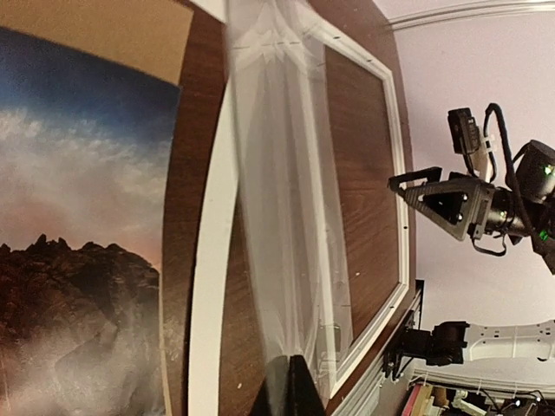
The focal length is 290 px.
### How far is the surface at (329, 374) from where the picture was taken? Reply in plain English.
Close to 0.303 m.

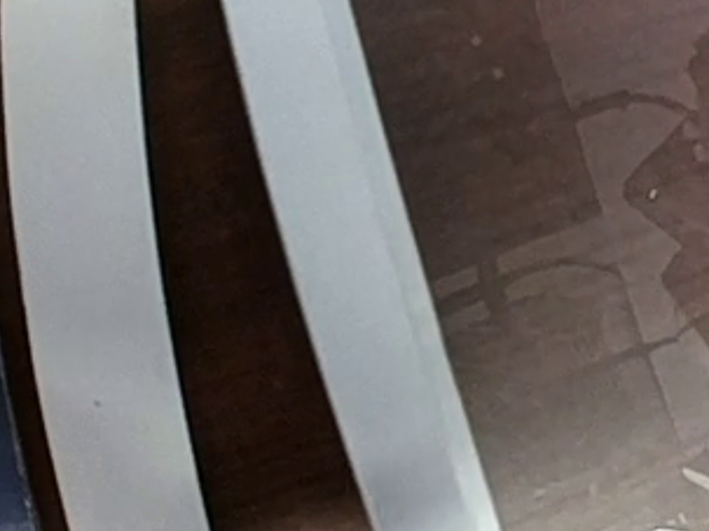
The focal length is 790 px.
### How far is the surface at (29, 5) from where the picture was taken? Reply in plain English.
Close to 0.126 m.

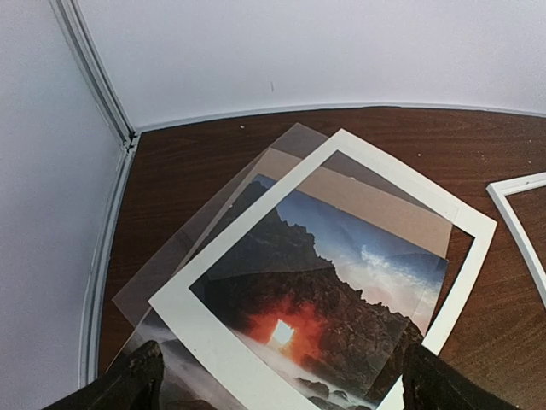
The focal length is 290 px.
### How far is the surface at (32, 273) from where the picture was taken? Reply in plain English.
Close to 0.245 m.

